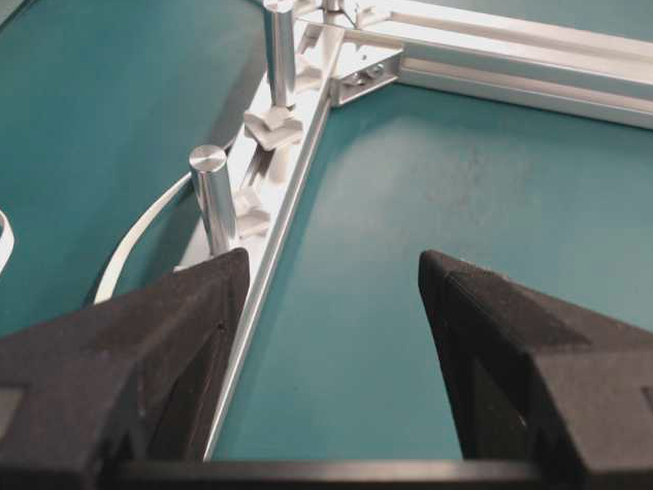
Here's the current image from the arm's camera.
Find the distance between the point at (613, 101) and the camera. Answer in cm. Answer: 32.4 cm.
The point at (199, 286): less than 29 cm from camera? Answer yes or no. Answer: Yes.
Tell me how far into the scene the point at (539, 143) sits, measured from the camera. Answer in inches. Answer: 12.7 in.
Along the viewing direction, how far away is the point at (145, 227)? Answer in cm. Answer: 28.5 cm.
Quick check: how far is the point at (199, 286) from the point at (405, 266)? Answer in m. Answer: 0.166 m.
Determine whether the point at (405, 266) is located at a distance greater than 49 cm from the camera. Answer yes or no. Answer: No.
